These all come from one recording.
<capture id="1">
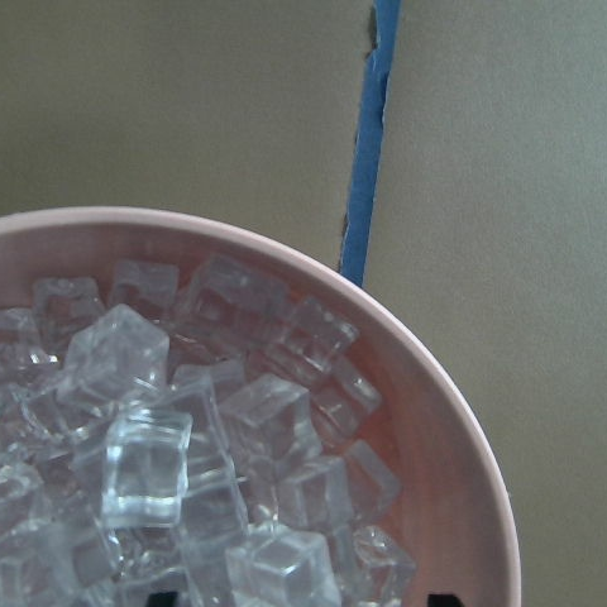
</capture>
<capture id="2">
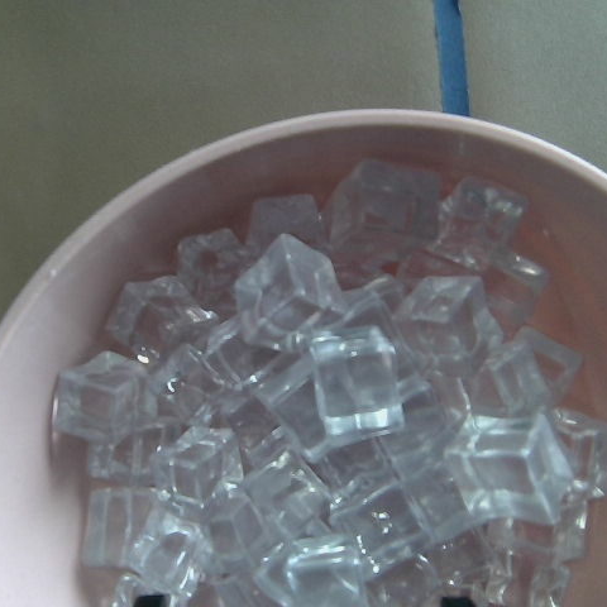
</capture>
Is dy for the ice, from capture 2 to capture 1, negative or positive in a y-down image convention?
positive

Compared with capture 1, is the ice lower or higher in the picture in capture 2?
higher

